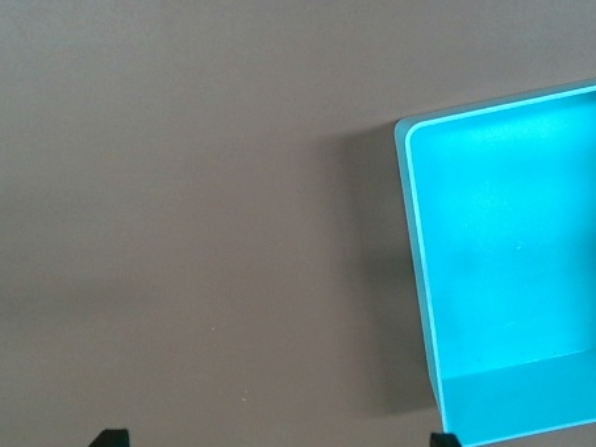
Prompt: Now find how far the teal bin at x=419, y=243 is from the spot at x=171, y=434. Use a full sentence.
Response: Going straight from the spot at x=171, y=434 to the teal bin at x=419, y=243 covers 37 cm.

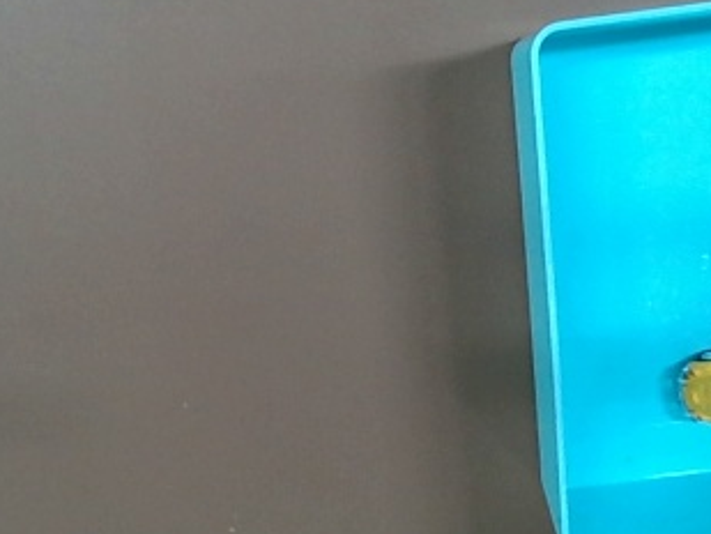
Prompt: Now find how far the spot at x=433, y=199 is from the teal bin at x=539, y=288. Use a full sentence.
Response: Going straight from the teal bin at x=539, y=288 to the spot at x=433, y=199 covers 9 cm.

